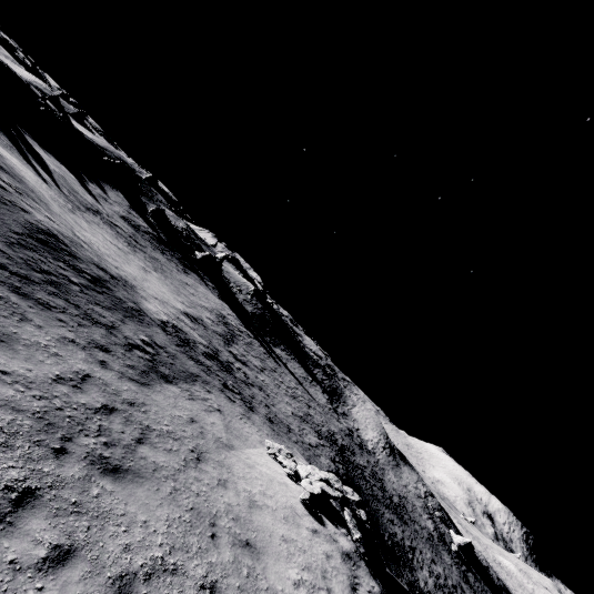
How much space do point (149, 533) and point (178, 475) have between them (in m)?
2.27

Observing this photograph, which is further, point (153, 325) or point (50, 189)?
point (50, 189)

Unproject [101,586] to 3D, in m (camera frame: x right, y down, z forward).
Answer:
(-3.04, 4.48, 5.47)

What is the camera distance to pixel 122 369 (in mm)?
11274

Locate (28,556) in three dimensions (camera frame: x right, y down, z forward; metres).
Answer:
(-3.79, 3.65, 4.92)

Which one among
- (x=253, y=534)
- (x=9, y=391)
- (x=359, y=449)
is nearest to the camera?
(x=9, y=391)

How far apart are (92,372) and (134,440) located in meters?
2.33

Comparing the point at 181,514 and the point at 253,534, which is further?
the point at 253,534

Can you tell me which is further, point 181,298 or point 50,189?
point 181,298

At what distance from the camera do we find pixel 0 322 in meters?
8.19

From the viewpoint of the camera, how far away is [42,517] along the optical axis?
18.1 ft

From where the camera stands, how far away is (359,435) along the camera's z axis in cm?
6034

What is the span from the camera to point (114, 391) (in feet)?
32.7

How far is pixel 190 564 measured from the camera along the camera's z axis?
725 centimetres

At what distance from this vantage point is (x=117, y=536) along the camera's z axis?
640 centimetres

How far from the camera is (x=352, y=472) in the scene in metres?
39.9

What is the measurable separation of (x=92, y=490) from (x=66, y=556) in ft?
4.84

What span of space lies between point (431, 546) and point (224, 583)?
48.4 meters

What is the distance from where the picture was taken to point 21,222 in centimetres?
1267

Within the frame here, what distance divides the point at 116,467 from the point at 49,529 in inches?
90.0

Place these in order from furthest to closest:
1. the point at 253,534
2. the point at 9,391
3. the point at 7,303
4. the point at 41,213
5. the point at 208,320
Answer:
the point at 208,320 → the point at 41,213 → the point at 253,534 → the point at 7,303 → the point at 9,391

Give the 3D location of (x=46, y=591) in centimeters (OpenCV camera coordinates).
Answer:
(-343, 401, 479)

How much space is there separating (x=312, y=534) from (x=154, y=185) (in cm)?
7476
